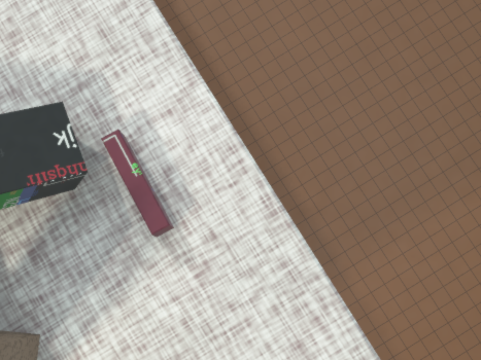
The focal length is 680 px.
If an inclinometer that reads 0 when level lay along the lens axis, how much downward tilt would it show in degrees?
Approx. 82°.

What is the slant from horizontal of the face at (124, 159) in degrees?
Approx. 0°.

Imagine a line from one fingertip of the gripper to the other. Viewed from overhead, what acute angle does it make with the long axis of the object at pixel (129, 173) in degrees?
Approx. 61°.

